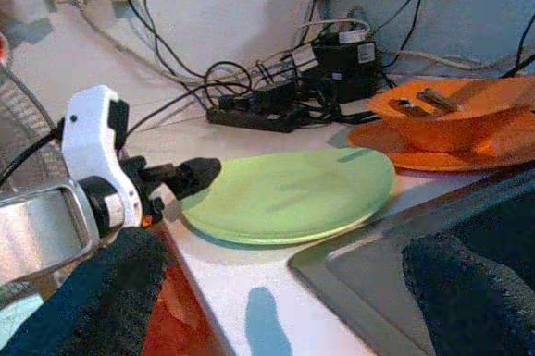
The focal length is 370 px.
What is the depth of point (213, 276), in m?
0.293
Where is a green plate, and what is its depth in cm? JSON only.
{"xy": [298, 197], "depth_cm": 37.7}
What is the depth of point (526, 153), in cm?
37.0
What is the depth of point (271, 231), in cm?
32.4
